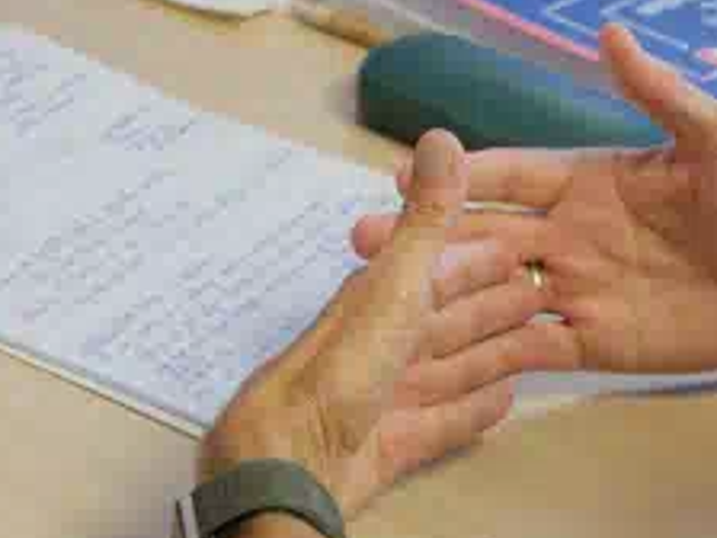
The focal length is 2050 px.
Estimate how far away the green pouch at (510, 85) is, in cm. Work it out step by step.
Opposite edges: (356, 110), (664, 137)
True size ≈ 16.0 cm
Size in the image = √((664 − 356)² + (137 − 110)²) = 309 px
Distance from the camera = focal length × true size / size in the image = 2050 × 16.0 / 309 = 106.1 cm
